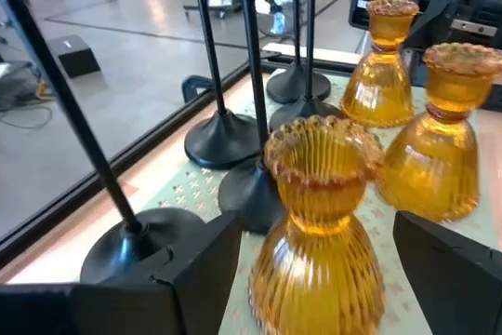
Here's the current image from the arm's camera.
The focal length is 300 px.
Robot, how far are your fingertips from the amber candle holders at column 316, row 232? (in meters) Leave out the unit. 0.005
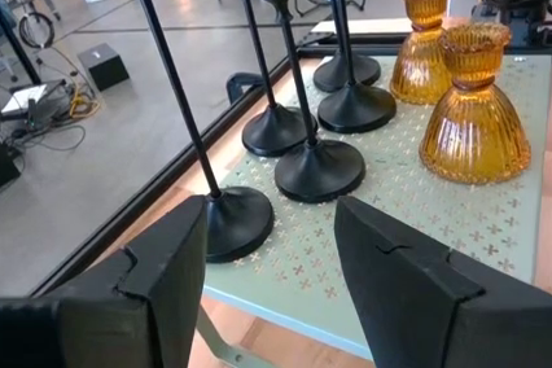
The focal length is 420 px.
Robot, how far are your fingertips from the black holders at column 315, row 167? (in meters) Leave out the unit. 0.201
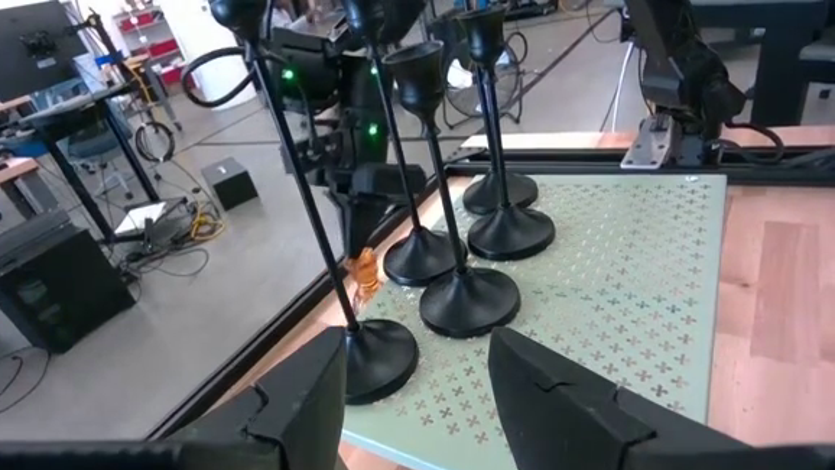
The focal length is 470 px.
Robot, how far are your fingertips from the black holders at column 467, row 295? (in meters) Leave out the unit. 0.203
